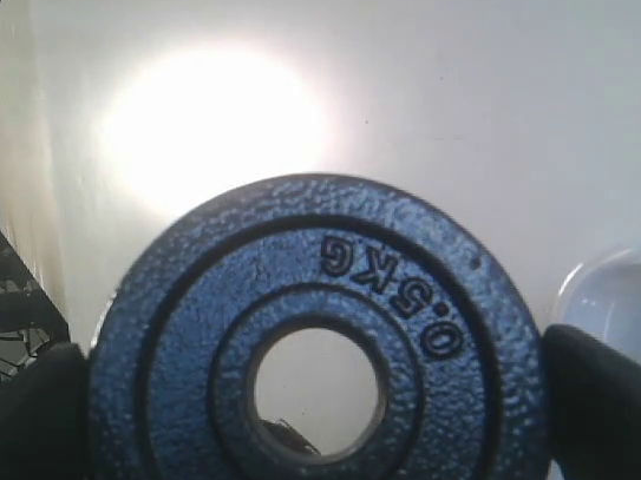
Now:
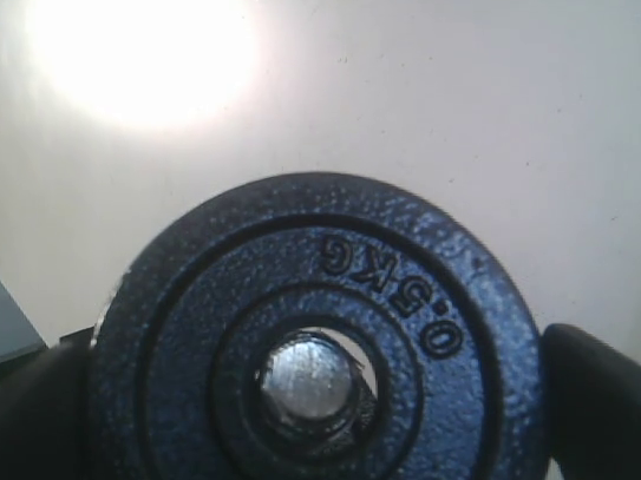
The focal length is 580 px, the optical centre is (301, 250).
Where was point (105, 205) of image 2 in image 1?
hidden
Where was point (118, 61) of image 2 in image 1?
[156, 178]
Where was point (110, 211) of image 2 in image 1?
hidden
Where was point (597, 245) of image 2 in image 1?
hidden
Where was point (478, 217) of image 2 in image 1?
hidden
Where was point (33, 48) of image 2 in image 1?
[98, 169]
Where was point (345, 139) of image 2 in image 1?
hidden
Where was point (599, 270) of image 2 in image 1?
hidden
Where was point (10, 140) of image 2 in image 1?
[83, 246]
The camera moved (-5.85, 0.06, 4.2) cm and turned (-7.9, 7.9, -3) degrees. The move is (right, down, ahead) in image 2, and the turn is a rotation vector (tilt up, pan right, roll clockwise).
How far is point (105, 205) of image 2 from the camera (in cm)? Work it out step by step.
Match in image 1: hidden, so can't triangulate
Estimated depth ≈ 54.3 cm
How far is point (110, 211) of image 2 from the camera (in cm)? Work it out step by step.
Match in image 1: hidden, so can't triangulate
Estimated depth ≈ 53.8 cm
